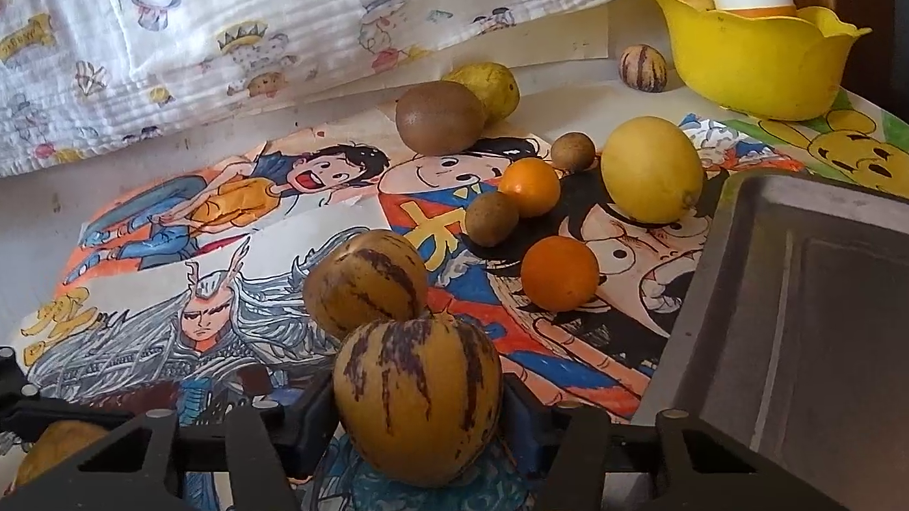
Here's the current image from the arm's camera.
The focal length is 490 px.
**Taking x as the pixel column, increasing rightward, which object would argmin over x return: the striped melon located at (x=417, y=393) or the small orange fruit located at (x=558, y=269)?**
the striped melon

**Were the wrist camera rolled upside down about its lens axis, would the small orange fruit located at (x=558, y=269) show up to the left or right of the striped melon?**
left

**If a cord tied at the lens exactly reached the striped melon, would it be too short for the brown kiwi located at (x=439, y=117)?**
yes

**If you read the image row by row starting at the bottom edge, which of the striped melon or the small orange fruit located at (x=558, y=269) comes up first?**
the striped melon

